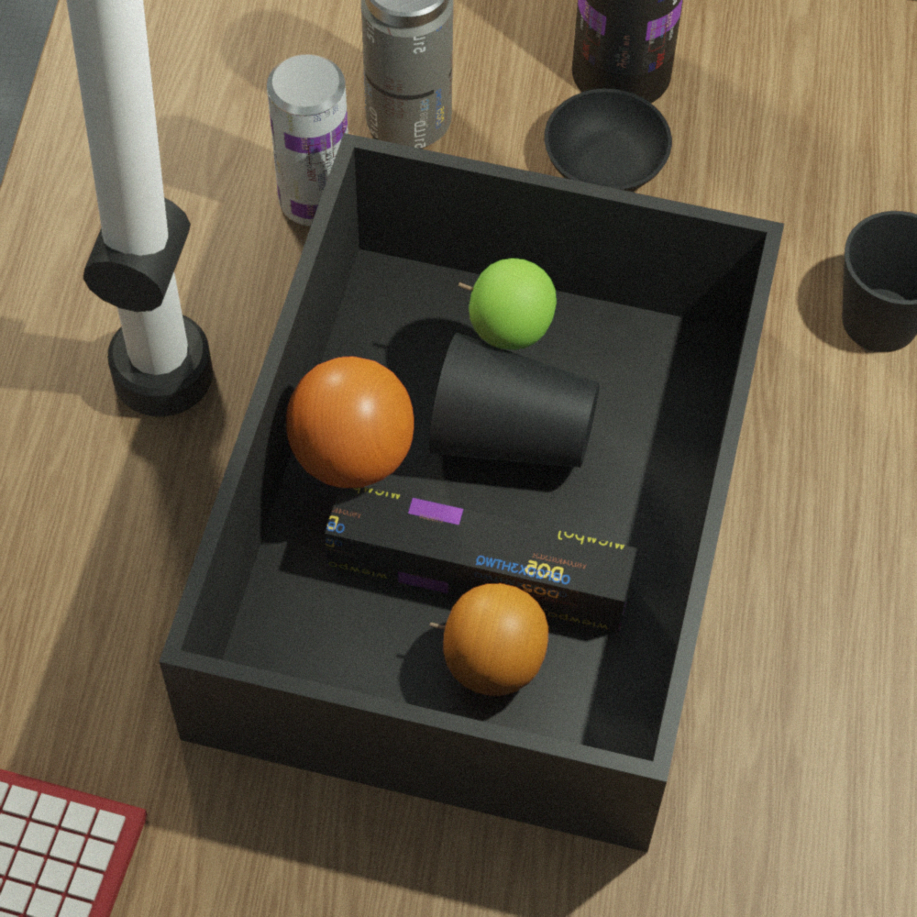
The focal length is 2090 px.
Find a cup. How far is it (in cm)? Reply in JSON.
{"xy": [510, 407], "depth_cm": 135.4}
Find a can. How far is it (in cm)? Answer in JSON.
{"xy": [305, 129], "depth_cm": 141.3}
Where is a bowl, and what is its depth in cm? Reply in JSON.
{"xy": [608, 138], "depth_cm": 155.3}
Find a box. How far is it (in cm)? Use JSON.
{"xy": [479, 554], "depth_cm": 132.9}
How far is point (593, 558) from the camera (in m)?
1.329
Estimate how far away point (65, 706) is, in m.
1.327
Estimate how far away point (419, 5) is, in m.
1.424
